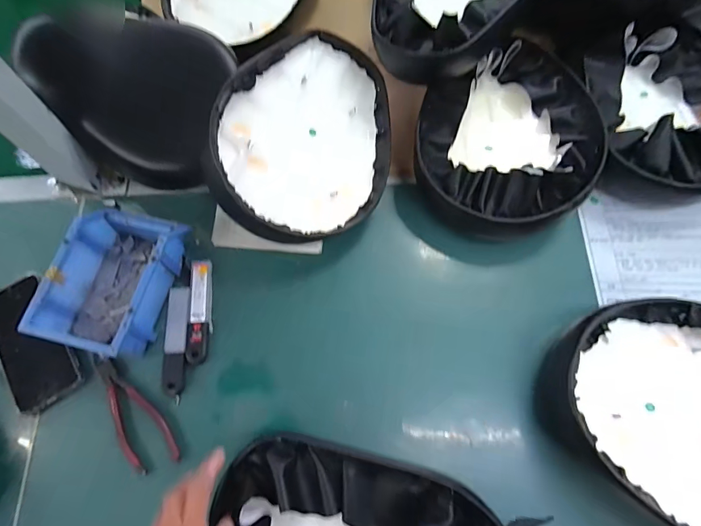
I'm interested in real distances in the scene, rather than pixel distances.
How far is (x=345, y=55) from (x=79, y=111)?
1.153 ft

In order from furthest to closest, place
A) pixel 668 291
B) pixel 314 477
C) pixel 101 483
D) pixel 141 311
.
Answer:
pixel 101 483 > pixel 668 291 > pixel 141 311 > pixel 314 477

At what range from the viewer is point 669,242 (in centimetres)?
56.4

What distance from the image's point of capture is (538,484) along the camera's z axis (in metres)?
0.443

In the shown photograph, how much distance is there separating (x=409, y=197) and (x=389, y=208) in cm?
3.1

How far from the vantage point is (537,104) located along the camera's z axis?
539 millimetres

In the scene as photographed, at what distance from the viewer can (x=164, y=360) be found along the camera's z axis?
46.5 centimetres

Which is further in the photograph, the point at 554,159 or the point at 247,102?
the point at 554,159

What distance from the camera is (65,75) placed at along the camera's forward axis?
0.464 m

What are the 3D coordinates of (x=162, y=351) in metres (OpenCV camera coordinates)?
(-0.228, 0.106, 0.470)

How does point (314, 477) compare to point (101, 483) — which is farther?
point (101, 483)

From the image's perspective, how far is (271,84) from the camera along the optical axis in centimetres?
48.1

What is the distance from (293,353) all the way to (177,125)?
34.4cm

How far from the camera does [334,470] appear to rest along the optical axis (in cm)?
36.9

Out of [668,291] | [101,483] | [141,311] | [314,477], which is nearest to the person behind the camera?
[314,477]

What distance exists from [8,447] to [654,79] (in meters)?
0.943

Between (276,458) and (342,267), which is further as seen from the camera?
(342,267)

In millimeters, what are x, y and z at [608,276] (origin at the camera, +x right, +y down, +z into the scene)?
(326, 17, 537)

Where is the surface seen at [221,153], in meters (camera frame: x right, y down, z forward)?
(-0.148, -0.125, 0.447)

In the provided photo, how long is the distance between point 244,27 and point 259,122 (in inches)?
9.44

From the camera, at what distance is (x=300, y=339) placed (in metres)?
0.509

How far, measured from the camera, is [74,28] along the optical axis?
45.7cm

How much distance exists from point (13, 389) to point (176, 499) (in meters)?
0.270
